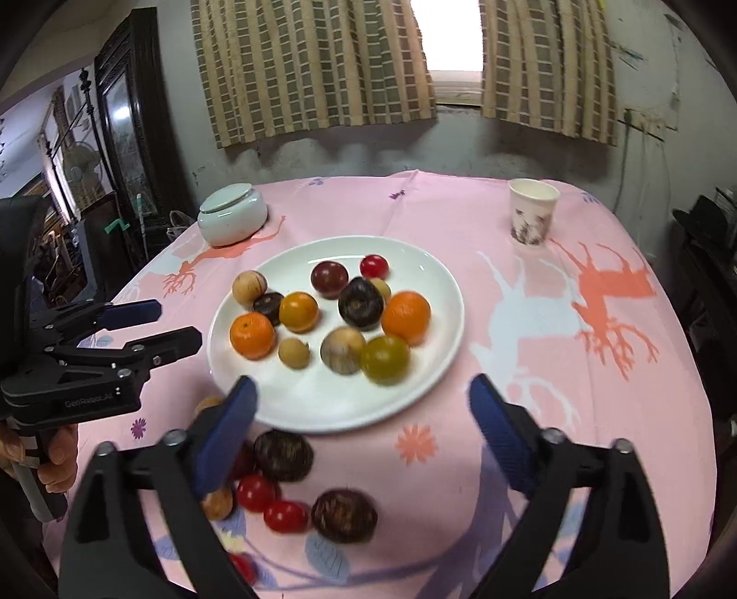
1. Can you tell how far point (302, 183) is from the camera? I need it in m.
about 0.625 m
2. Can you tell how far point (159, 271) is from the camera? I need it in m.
about 0.437 m
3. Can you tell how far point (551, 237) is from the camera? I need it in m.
about 0.346 m
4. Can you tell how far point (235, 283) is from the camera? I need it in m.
about 0.295 m
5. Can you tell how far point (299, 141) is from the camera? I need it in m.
about 1.001 m
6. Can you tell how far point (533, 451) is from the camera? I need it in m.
about 0.061 m
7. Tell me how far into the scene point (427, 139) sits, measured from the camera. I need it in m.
about 0.868 m
